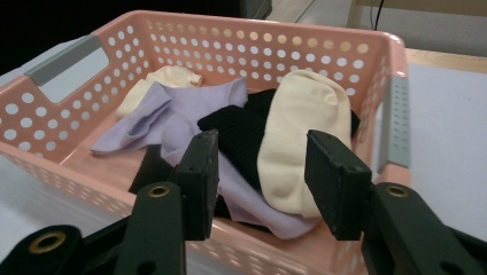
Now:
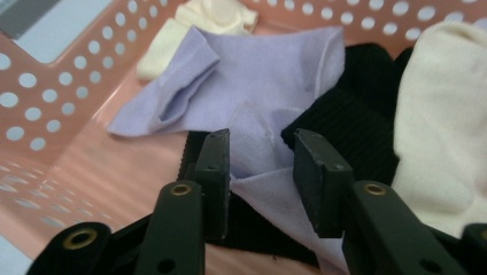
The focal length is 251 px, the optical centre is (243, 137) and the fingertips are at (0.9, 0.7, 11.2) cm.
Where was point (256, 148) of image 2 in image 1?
[182, 134]
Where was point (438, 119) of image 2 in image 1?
[296, 119]
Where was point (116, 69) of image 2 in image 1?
[101, 112]
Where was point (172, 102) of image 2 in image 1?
[138, 124]
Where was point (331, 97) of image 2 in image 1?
[229, 107]
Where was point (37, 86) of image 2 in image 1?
[46, 116]
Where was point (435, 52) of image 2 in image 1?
[292, 84]
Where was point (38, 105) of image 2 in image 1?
[44, 129]
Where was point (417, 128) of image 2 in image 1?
[281, 122]
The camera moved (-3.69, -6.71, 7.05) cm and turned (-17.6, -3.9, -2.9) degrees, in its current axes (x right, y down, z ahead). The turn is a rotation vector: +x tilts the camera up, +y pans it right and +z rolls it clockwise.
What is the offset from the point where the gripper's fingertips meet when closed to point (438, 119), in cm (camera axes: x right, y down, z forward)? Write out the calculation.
In image 1: (296, 119)
Lens distortion: small
With the camera's turn undone = (296, 119) rotated by (17.6, 3.9, 2.9) degrees = (322, 40)
Disparity in x = 322 - 438 = -116 px
Pixels from centre = 322 - 243 = 79 px
Depth = (focal length * move right - pixels from centre * move ahead) / disparity = (251 * (-3.69) - 79 * 7.05) / (-116) = (-926.19 - 556.95) / (-116) = -1483.14 / (-116) = 12.8 cm
Right of the camera ≈ 10.1 cm
Down from the camera ≈ -0.9 cm
Offset = (right, down, depth) - fingertips = (10.1, -0.9, 12.8) - (0.9, 0.7, 11.2) = (9.2, -1.6, 1.6) cm
If I closed now, would that point be between the fingertips? no
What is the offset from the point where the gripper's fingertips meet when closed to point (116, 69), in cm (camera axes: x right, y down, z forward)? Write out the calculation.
In image 1: (101, 112)
Lens distortion: small
With the camera's turn undone = (101, 112) rotated by (17.6, 3.9, 2.9) degrees = (115, 24)
Disparity in y = 24 - 69 = -45 px
Pixels from centre = 24 - 137 = -113 px
Depth = (focal length * move down - pixels from centre * move ahead) / disparity = (251 * (-6.71) - (-113) * 7.05) / (-45) = (-1684.21 - (-796.65)) / (-45) = -887.56 / (-45) = 19.7 cm
Right of the camera = (x - centre x) * depth / focal length = (116 - 243) * 19.7 / 251 = -10.0 cm
Down from the camera = (y - centre y) * depth / focal length = (69 - 137) * 19.7 / 251 = -5.3 cm
Offset = (right, down, depth) - fingertips = (-10.0, -5.3, 19.7) - (0.9, 0.7, 11.2) = (-10.9, -6.0, 8.5) cm
If I closed now, would that point be between the fingertips? no
